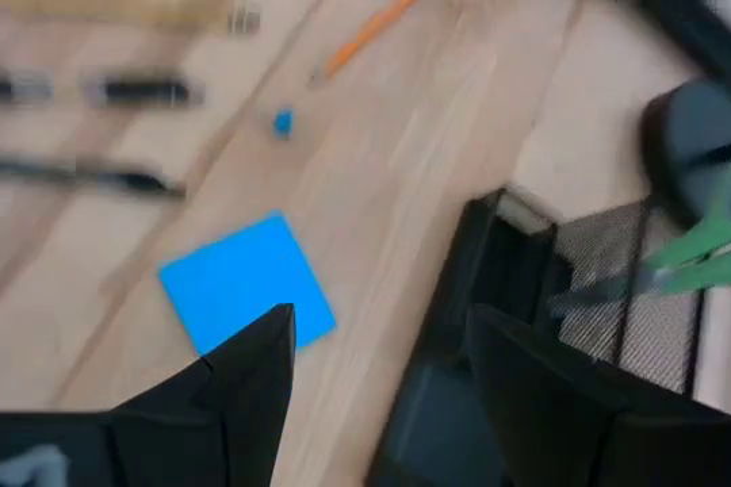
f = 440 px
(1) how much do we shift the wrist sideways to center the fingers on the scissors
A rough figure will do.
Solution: 20 centimeters to the right
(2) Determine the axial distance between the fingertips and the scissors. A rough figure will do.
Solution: approximately 12 centimeters
